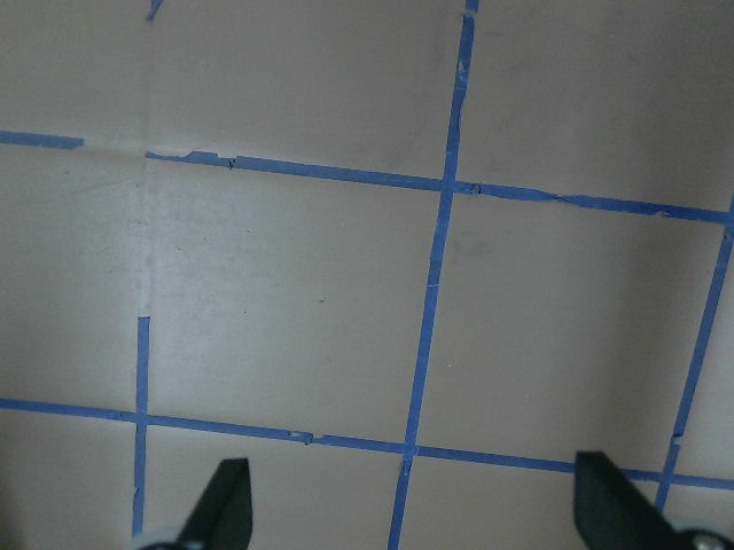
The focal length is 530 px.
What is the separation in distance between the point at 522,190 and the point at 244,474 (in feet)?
1.19

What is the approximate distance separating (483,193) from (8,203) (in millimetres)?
402

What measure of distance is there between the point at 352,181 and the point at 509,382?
0.22 m

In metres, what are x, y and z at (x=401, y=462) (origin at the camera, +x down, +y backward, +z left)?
(0.173, -0.493, -0.030)

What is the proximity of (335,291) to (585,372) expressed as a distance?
232 mm

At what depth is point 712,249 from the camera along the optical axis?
0.45 meters

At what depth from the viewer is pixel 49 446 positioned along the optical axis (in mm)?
498

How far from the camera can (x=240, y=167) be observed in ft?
1.45

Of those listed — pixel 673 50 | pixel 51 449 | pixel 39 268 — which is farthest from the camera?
pixel 51 449

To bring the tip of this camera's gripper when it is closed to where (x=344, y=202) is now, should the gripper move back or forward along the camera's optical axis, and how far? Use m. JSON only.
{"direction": "forward", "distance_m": 0.286}

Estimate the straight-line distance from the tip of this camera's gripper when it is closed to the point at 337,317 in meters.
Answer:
0.31

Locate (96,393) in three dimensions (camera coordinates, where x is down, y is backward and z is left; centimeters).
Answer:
(10.8, -48.6, 24.8)

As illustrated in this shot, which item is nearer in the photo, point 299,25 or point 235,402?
point 299,25

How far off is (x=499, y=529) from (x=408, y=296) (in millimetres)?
245

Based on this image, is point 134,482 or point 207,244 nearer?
point 207,244

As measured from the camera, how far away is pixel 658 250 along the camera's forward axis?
0.45 m

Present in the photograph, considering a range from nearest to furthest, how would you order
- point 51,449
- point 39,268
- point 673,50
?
1. point 673,50
2. point 39,268
3. point 51,449

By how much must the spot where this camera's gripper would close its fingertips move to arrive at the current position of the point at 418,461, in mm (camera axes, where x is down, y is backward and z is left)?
(114, -332, -33)

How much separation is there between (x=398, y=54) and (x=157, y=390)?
0.36 meters

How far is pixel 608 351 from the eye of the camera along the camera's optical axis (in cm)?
46.7

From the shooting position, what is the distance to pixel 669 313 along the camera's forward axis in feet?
1.50

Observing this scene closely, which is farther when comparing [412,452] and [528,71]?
[412,452]

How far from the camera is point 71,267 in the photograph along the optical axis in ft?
1.52

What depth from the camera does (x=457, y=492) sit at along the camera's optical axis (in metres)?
0.50

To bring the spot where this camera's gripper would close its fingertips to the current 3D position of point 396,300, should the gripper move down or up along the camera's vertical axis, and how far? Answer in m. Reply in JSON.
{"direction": "up", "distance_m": 0.035}

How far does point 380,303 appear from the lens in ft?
1.52

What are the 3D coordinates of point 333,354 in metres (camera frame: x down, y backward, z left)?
(0.071, -0.473, 0.032)
